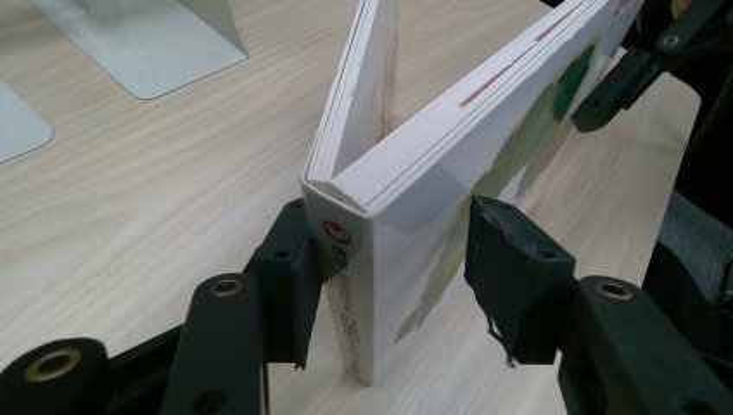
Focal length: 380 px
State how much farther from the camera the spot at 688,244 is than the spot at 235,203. The depth of the spot at 688,244 exceeds that of the spot at 235,203 by 1069 millimetres.
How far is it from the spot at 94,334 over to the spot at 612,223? The estimated distance from the spot at 612,223 to the spot at 94,334 is 309 millimetres.
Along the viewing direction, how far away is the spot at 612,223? Measured from the camera, the spot at 612,223 is 261 millimetres away.
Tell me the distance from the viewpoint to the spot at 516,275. The spot at 516,275 is at a depth of 79 millimetres.
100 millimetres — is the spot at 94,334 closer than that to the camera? no
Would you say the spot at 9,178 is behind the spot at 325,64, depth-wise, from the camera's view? no
